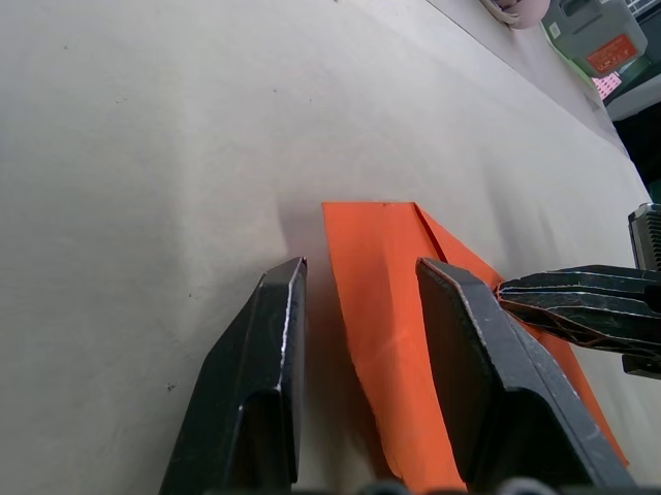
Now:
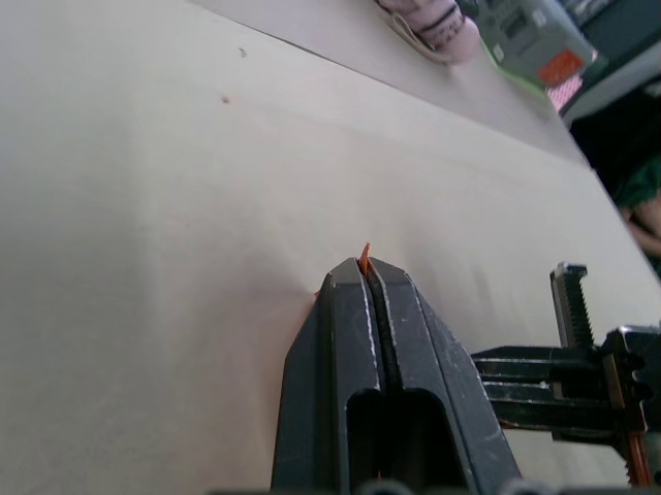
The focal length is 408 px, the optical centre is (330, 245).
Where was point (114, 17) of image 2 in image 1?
out of view
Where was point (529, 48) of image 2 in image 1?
[587, 28]
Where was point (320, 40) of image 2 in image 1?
out of view
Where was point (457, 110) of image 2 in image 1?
[520, 72]
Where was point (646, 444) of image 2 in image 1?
out of view
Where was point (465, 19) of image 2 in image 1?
out of view
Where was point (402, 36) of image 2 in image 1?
out of view
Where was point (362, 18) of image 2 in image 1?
out of view
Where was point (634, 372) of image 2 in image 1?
out of view
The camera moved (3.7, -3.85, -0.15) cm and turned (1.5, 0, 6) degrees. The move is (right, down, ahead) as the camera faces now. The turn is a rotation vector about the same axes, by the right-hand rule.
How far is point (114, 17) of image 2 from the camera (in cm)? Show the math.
Same point in image 1: out of view, so can't triangulate
Depth by eye ≈ 16.4 cm
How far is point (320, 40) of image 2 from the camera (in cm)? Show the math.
Same point in image 1: out of view, so can't triangulate
Depth by eye ≈ 26.1 cm
